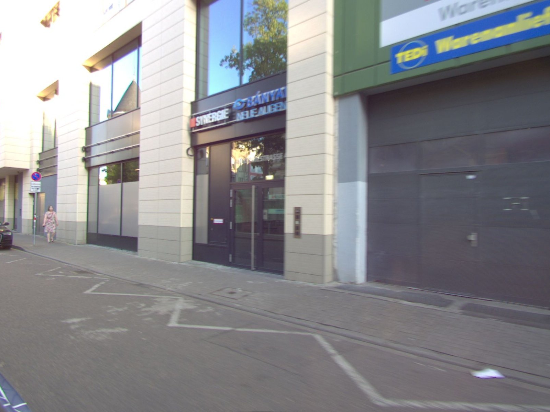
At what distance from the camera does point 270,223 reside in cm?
2588

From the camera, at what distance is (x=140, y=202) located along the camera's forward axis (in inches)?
471

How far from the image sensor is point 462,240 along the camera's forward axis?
21.0 feet

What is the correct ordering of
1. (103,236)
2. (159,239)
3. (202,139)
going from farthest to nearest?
(103,236) > (159,239) > (202,139)

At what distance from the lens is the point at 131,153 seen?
13.0 m

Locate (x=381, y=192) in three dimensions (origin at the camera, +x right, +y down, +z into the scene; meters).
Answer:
(2.24, -0.29, 7.36)

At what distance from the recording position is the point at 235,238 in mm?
9746

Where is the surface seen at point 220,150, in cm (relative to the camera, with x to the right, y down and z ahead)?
(-161, -159, 1010)

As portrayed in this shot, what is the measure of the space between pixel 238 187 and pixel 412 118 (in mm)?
4724

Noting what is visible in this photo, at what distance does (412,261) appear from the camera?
6.88 meters

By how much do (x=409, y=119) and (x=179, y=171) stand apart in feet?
22.1

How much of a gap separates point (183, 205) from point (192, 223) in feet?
2.17

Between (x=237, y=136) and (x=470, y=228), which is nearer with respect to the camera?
(x=470, y=228)

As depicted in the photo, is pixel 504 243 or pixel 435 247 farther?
pixel 435 247

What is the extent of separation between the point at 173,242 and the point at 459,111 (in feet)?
27.2

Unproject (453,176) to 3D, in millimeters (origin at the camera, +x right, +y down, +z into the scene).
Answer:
(3290, -532, 6458)

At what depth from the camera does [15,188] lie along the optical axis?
24.1 metres

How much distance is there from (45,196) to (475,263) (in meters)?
20.8

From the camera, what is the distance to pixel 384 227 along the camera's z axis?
7239mm

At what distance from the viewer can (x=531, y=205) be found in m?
5.74

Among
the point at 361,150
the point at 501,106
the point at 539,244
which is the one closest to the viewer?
the point at 539,244

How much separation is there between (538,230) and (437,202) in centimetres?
156

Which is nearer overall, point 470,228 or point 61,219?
point 470,228
